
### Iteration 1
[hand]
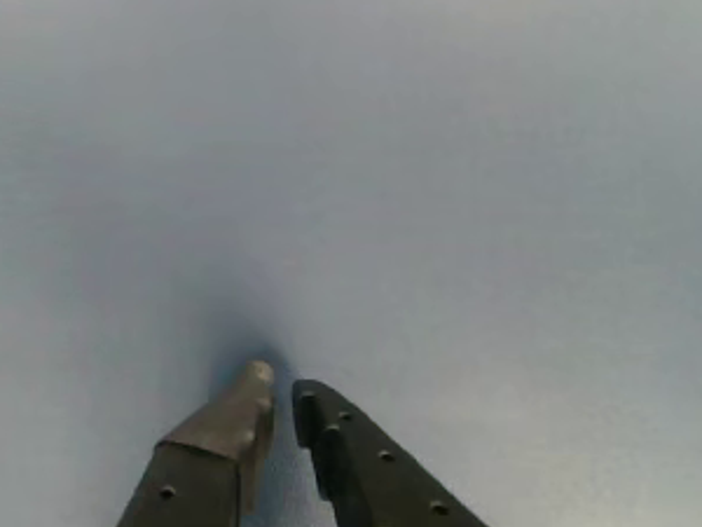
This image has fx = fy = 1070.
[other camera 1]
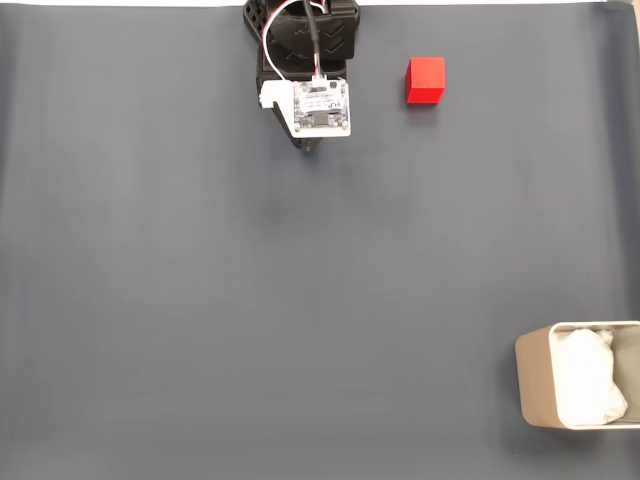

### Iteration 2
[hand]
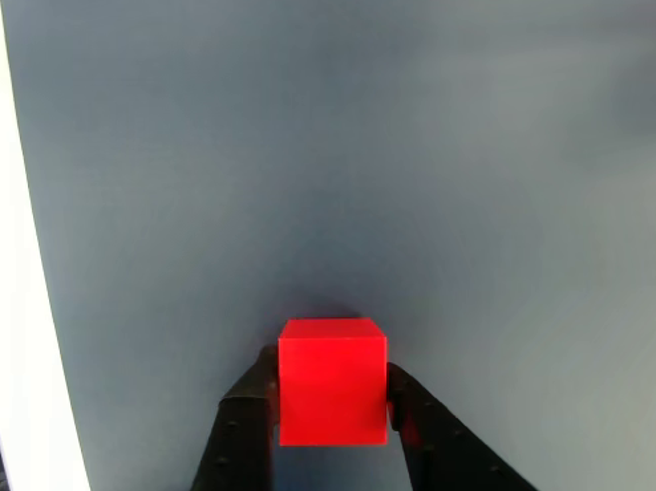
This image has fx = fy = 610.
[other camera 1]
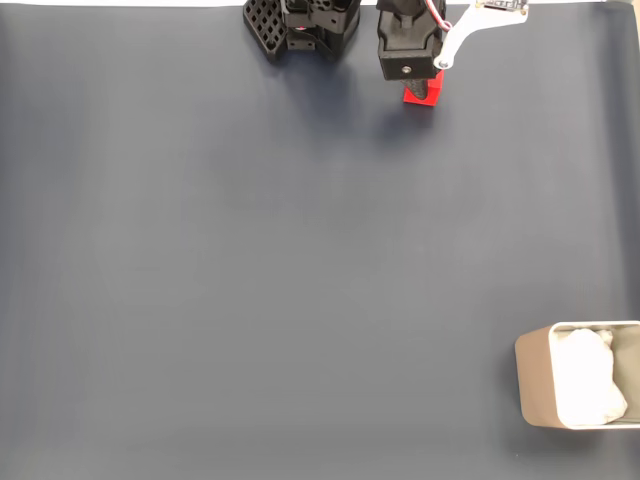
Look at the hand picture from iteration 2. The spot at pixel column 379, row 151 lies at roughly 0.162 m from the camera.
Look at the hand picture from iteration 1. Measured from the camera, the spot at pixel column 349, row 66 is 0.159 m away.
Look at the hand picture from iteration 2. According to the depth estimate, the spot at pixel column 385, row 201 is 0.163 m from the camera.
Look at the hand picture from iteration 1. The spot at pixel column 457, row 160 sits 0.163 m from the camera.
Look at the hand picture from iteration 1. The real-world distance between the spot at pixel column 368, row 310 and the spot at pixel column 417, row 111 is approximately 0.031 m.
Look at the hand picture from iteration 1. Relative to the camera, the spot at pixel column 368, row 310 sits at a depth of 0.160 m.
